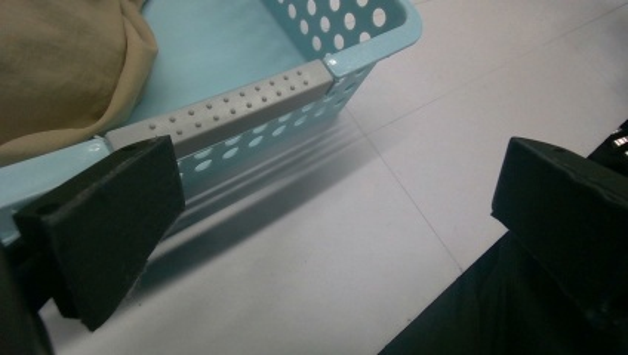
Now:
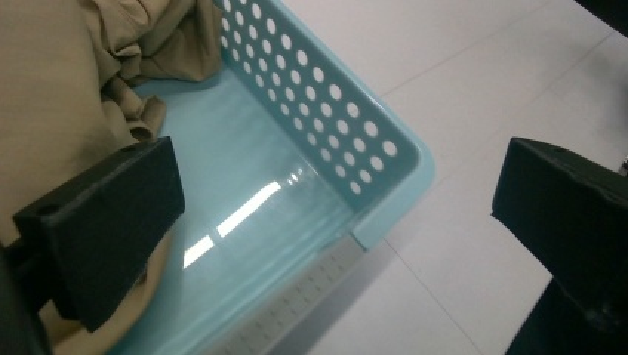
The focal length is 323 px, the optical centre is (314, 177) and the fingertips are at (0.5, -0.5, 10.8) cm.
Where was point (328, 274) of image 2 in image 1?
[290, 83]
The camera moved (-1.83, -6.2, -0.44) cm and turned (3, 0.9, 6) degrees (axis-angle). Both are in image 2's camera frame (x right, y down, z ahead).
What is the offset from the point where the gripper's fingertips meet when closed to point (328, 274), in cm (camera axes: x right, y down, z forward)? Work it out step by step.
In image 1: (290, 83)
Lens distortion: small
With the camera's turn undone = (290, 83) rotated by (-3, -0.9, -6) degrees = (277, 104)
Disparity in y = 104 - 274 = -170 px
Pixels from centre = 104 - 177 = -73 px
Depth = (focal length * move down - pixels from centre * move ahead) / disparity = (323 * (-6.2) - (-73) * (-0.44)) / (-170) = (-2002.6 - 32.12) / (-170) = -2034.72 / (-170) = 12.0 cm
Right of the camera = (x - centre x) * depth / focal length = (328 - 314) * 12.0 / 323 = 0.5 cm
Down from the camera = (y - centre y) * depth / focal length = (274 - 177) * 12.0 / 323 = 3.6 cm
From the fingertips = (right, down, depth) - fingertips = (0.5, 3.6, 12.0) - (0.5, -0.5, 10.8) = (0.0, 4.1, 1.2) cm
If I closed now, would that point be between the fingertips? no
